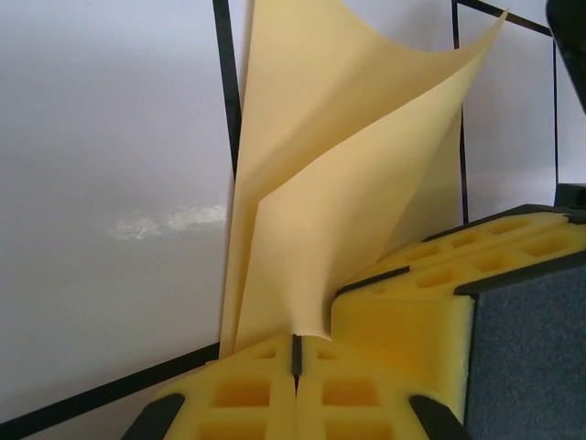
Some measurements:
The distance from the camera to pixel (185, 194) comes out to 8 centimeters.
Going straight from pixel (110, 82) to pixel (492, 208) covers 16 centimeters.
From the camera's viewpoint, the farther of pixel (312, 104) and pixel (110, 82) is pixel (312, 104).
Along the optical axis, pixel (298, 272) is offset behind pixel (222, 402) by 2 centimeters.
When pixel (206, 40) and pixel (492, 208) are compared by camera distance, the farther is pixel (492, 208).
